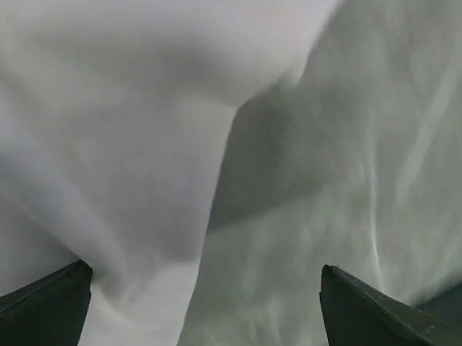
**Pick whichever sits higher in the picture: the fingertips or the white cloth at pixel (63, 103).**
the white cloth at pixel (63, 103)

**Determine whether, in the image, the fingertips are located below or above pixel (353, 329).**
above

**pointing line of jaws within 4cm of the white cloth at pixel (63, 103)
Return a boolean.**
false

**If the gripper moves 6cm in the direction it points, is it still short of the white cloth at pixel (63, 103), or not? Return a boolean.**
false

